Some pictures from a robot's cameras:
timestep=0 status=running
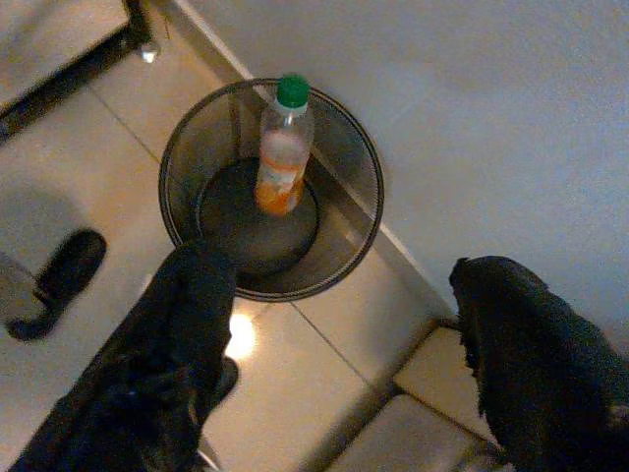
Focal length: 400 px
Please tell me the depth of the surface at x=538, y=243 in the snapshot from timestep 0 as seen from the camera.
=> Close to 0.380 meters.
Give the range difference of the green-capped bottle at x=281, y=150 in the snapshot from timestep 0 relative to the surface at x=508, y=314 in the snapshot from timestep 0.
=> Depth difference is 0.367 meters.
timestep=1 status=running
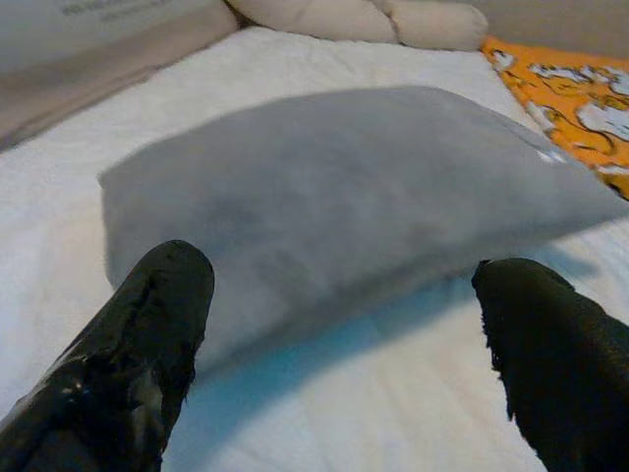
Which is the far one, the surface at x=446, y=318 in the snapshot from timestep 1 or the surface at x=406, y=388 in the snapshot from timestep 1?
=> The surface at x=446, y=318 in the snapshot from timestep 1.
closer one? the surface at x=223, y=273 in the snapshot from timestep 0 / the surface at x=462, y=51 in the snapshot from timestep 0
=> I'd say the surface at x=223, y=273 in the snapshot from timestep 0.
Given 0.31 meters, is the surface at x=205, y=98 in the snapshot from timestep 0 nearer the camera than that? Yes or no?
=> No.
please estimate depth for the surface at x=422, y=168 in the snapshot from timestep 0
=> 0.425 meters.
